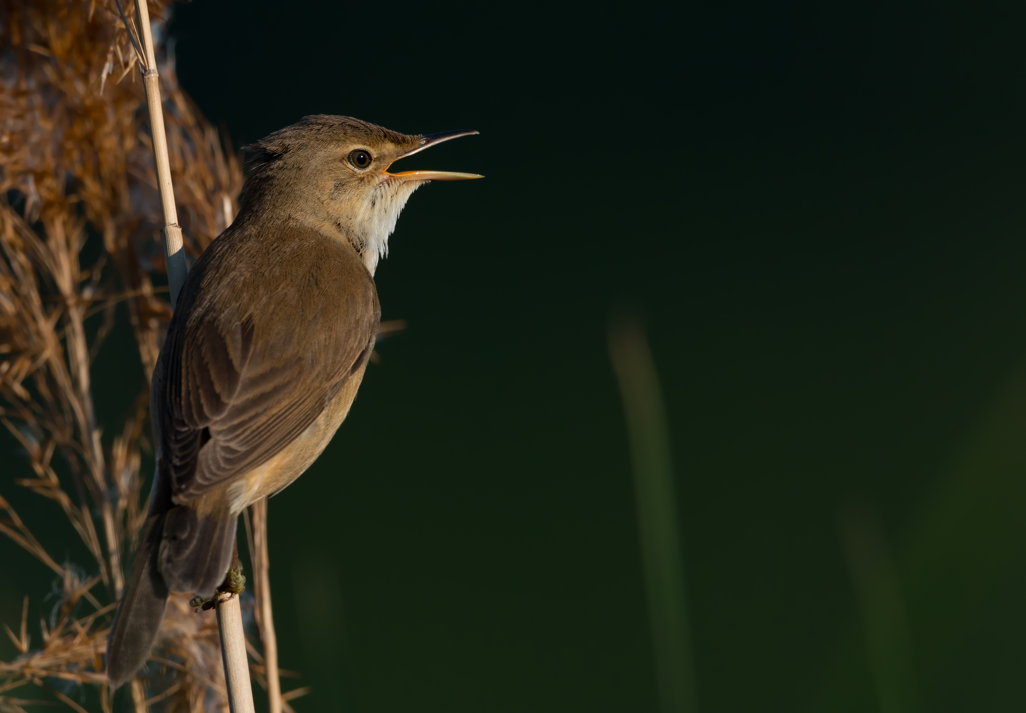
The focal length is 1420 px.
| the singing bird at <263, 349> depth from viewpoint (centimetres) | 27.5 |
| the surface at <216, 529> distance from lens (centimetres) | 25.4 |
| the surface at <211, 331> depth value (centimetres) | 27.2 |
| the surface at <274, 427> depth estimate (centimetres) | 27.0 |
